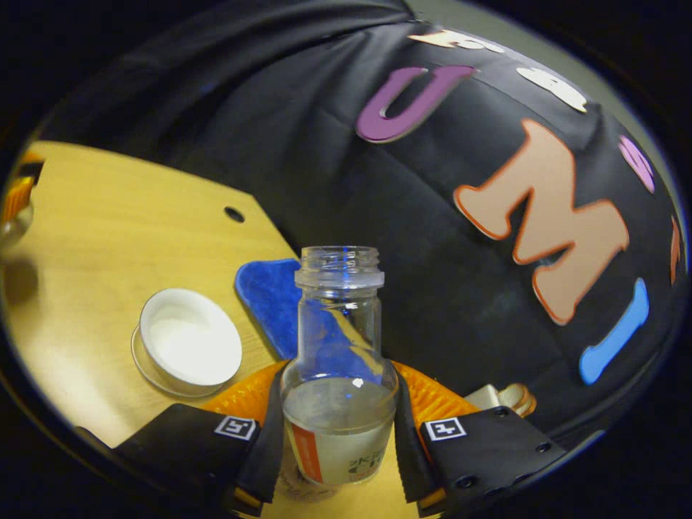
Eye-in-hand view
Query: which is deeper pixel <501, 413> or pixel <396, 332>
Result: Between pixel <396, 332> and pixel <501, 413>, the one that lies farther from the camera is pixel <396, 332>.
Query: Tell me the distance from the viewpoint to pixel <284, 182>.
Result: The range from the camera to pixel <284, 182> is 523 millimetres.
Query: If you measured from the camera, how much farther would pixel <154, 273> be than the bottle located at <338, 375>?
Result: How much farther pixel <154, 273> is than the bottle located at <338, 375> from the camera: 130 millimetres.
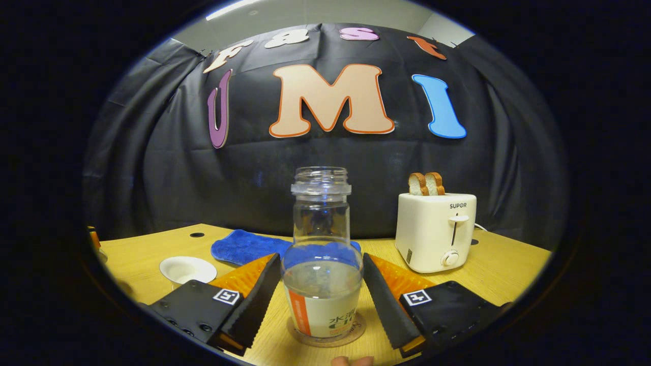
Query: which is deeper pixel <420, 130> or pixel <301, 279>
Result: Between pixel <301, 279> and pixel <420, 130>, the one that lies farther from the camera is pixel <420, 130>.
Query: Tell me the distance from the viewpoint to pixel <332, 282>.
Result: The range from the camera to pixel <332, 282> is 93 millimetres.
